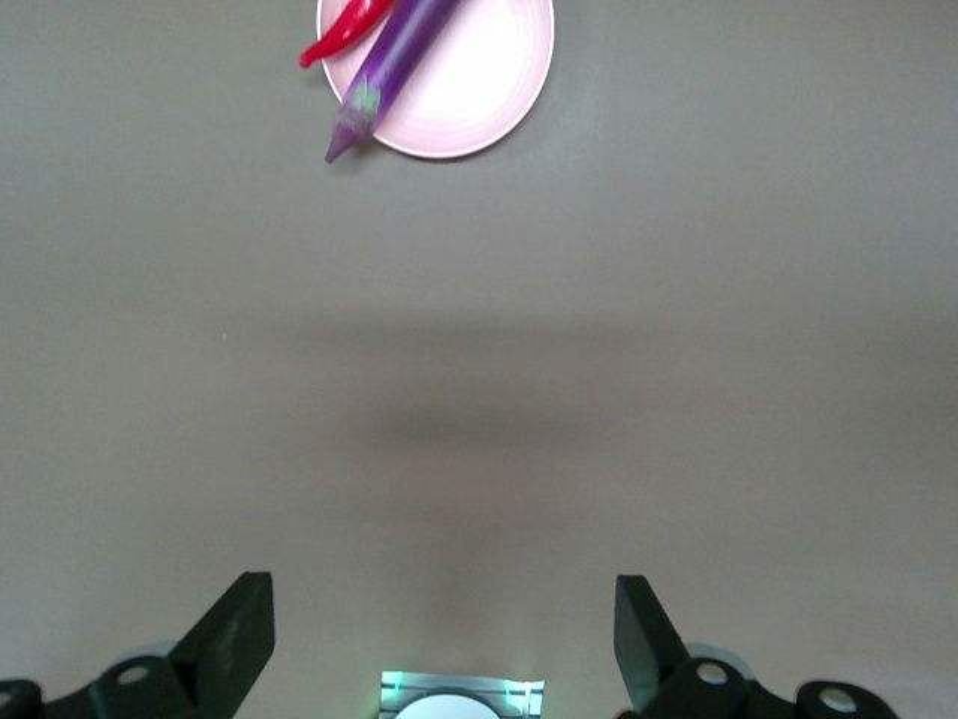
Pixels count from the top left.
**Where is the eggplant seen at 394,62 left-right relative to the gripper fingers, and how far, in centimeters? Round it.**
6 cm to the left to line up with the eggplant seen at 394,62.

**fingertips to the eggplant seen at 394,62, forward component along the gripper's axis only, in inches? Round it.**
About 13 in.

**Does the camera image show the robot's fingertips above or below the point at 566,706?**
In the camera image, the robot's fingertips are above the point at 566,706.

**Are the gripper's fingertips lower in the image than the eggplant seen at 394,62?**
Yes.

